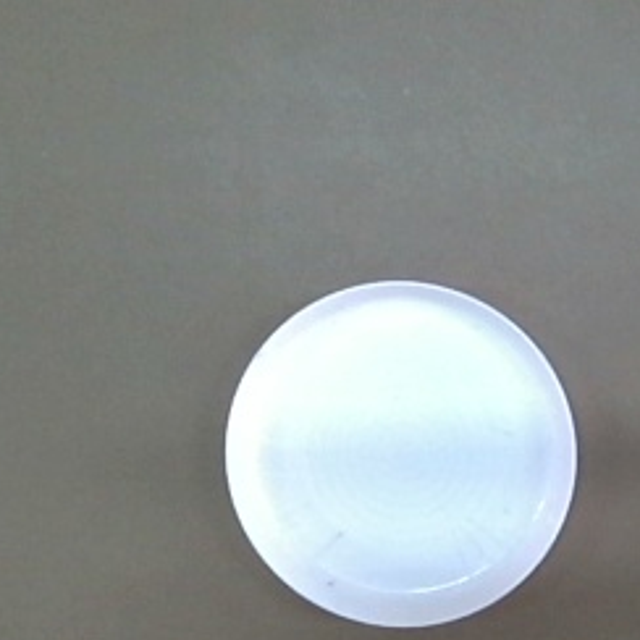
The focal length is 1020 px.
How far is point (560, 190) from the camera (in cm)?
52.8
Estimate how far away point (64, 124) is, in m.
0.527
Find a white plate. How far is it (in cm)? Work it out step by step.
Position in the image: (400, 452)
Endpoints: (277, 331), (524, 577)
Size in the image = √((524 − 277)² + (577 − 331)²) = 349 px
Physical size ≈ 18.5 cm
Distance from the camera = focal length × physical size ÷ size in the image = 1020 × 18.5 ÷ 349 = 54.1 cm
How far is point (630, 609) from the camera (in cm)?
56.4
